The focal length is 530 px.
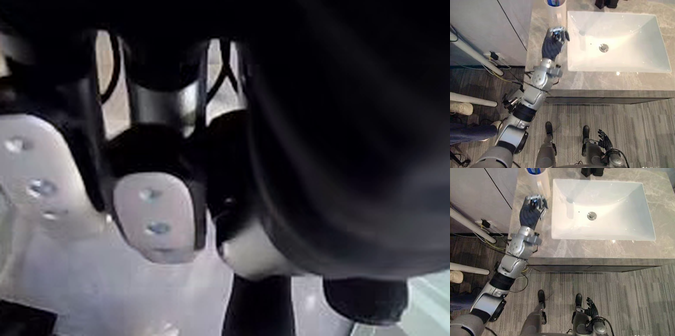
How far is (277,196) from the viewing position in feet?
0.25

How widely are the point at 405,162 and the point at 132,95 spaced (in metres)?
0.07

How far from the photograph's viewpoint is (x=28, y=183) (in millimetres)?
107

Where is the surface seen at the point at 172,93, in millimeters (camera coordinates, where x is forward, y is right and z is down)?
(106, -10, -14)

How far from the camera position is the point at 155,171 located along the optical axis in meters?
0.10

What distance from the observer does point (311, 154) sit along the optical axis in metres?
0.07

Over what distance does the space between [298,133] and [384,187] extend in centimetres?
1.2

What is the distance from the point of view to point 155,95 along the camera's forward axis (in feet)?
0.35

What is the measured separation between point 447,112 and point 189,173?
0.169ft

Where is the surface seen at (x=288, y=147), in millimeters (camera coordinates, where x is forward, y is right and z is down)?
(68, 8, -3)

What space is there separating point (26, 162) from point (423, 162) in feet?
0.24

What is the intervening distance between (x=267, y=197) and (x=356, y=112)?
0.03 metres

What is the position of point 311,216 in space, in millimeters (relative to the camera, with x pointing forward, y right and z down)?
(73, 12, 7)

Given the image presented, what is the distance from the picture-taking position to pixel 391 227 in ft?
0.22

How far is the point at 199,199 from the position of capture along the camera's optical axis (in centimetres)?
9.9

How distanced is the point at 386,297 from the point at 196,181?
4.9cm

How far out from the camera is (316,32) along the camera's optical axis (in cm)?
5.8

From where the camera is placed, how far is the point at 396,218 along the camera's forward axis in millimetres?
66
